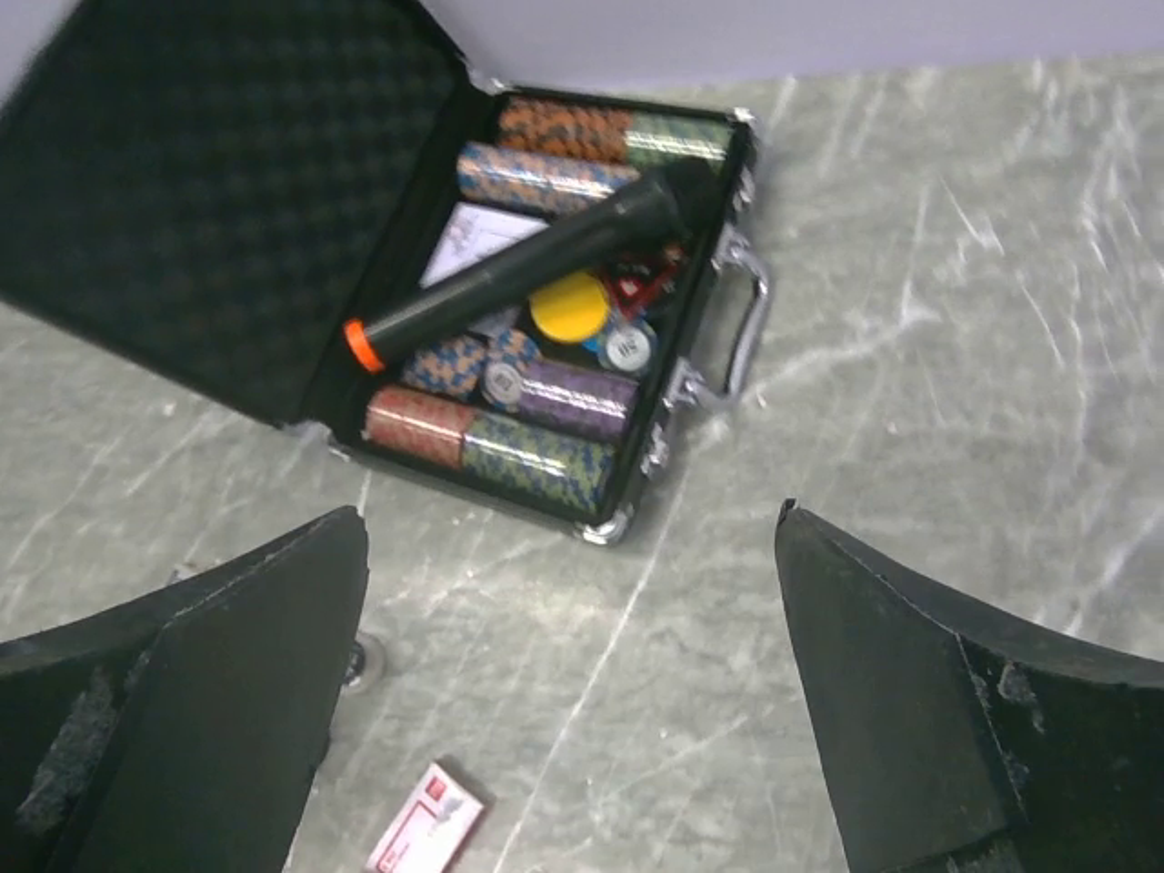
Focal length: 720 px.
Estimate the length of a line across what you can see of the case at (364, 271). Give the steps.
Real size ≈ 28.7 cm
Edge pixels: (313, 421), (445, 36)
Size in pixels = √((445 − 313)² + (421 − 36)²) = 407 px
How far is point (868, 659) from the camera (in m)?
0.10
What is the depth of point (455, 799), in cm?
39.0
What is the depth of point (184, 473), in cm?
51.4
